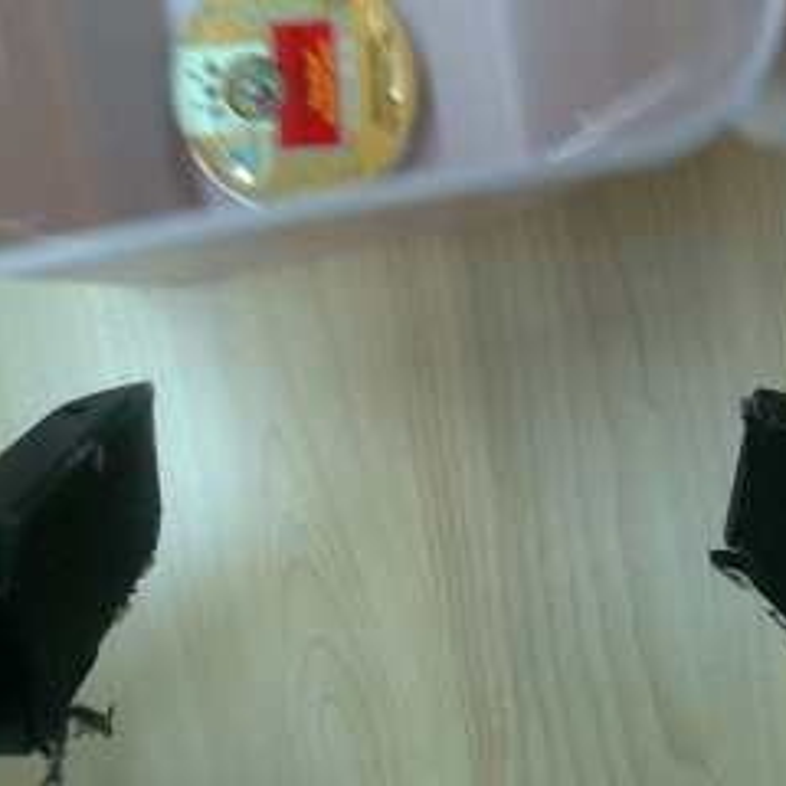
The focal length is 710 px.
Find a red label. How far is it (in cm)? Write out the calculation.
Position in the image: (296, 96)
Edges: (282, 86), (337, 82)
Span in pixels = sqrt((337 - 282)^2 + (86 - 82)^2) = 55 px
True span: about 1.6 cm
Depth = focal length * true span / span in pixels = 710 * 1.6 / 55 = 20.7 cm
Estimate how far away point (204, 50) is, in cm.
21.1
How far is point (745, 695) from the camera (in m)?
0.256
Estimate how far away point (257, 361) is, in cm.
23.7
